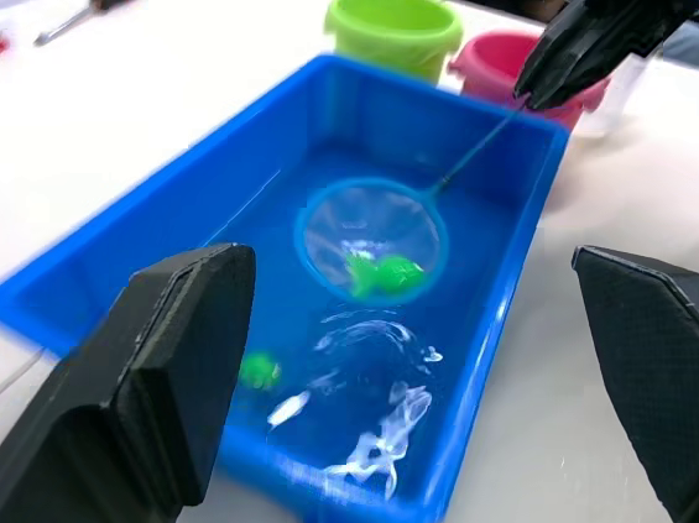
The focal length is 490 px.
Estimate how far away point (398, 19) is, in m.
0.450
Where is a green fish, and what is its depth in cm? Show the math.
Location: (260, 372)
Endpoints: (256, 388), (263, 353)
Span in pixels = √((263 - 256)² + (388 - 353)²) = 36 px
Actual span ≈ 1.8 cm
Distance from the camera = focal length · actual span / span in pixels = 490 · 1.8 / 36 = 24.5 cm
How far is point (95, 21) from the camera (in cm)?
57.6
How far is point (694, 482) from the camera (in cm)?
6.4
